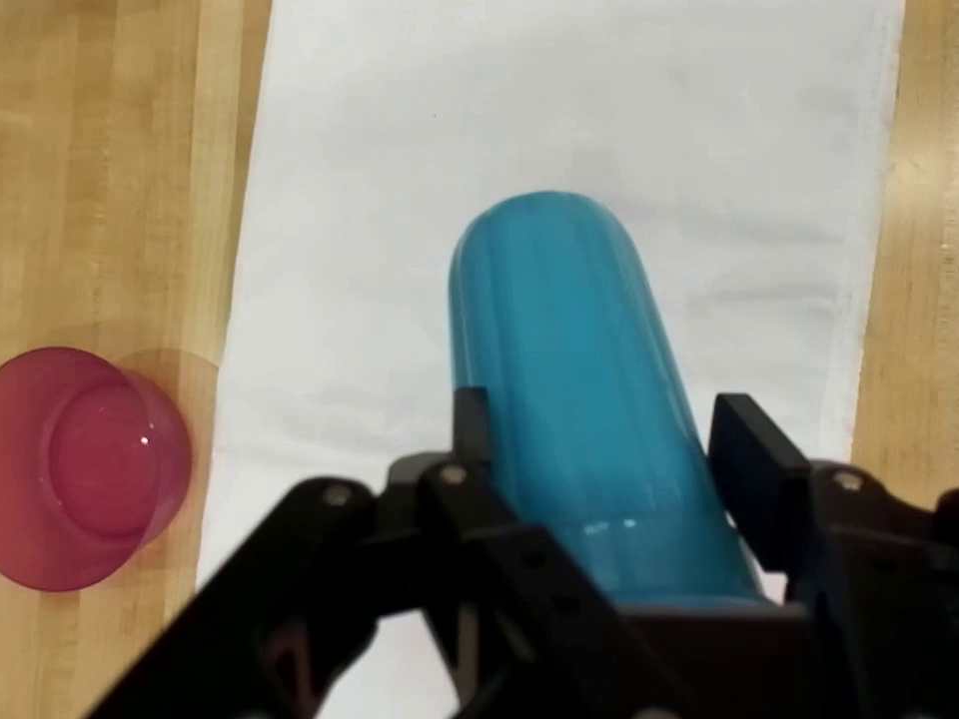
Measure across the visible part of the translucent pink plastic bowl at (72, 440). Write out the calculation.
True size ≈ 11.9 cm
Edge pixels: (12, 579), (117, 369)
Size in pixels = √((117 - 12)² + (579 - 369)²) = 235 px
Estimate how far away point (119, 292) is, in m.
0.423
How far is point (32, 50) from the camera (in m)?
0.446
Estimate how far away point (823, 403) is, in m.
0.329
